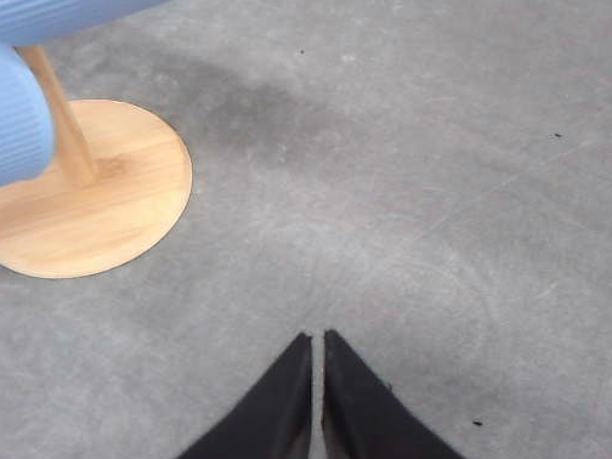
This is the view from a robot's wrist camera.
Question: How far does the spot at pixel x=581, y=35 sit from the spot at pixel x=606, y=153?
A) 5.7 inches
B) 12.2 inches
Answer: A

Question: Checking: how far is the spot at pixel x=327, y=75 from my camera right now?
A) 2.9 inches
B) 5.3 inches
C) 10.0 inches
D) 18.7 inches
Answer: D

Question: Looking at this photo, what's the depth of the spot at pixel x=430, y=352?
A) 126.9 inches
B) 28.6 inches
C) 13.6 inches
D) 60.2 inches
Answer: C

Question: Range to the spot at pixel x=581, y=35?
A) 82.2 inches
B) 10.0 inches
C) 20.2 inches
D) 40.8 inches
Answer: C

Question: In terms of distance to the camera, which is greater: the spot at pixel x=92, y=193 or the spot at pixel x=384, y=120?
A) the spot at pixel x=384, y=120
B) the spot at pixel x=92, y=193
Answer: A

